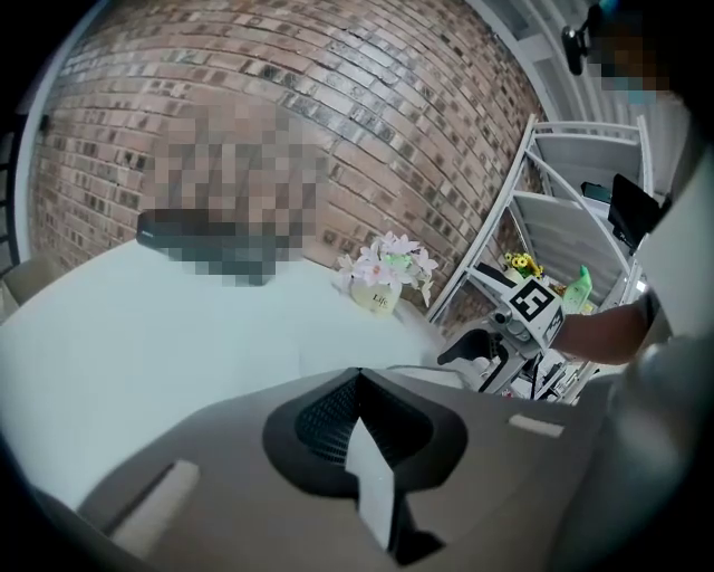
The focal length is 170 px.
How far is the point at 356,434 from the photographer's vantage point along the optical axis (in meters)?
0.130

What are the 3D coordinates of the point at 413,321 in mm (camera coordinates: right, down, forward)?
(181, 116, 502)

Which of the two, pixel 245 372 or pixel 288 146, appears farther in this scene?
pixel 288 146

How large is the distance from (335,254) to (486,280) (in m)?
0.570

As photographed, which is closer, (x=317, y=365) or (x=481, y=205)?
(x=317, y=365)

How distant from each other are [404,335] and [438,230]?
0.439m

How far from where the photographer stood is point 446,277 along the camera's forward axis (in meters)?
0.708

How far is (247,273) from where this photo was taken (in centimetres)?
23.9

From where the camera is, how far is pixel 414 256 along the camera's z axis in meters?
0.354

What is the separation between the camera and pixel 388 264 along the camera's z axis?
13.18 inches

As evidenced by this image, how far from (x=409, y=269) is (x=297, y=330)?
26.5 centimetres

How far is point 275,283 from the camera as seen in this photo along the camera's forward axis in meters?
0.297

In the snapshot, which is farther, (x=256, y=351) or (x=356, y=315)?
(x=356, y=315)

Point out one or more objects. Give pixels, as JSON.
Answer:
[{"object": "bag", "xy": [374, 493]}]

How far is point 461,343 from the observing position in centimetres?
24.7

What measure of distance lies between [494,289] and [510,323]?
0.420 m

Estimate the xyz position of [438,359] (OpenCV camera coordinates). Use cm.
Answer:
(14.1, 12.6, 25.2)

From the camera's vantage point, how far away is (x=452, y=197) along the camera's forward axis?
54.2cm
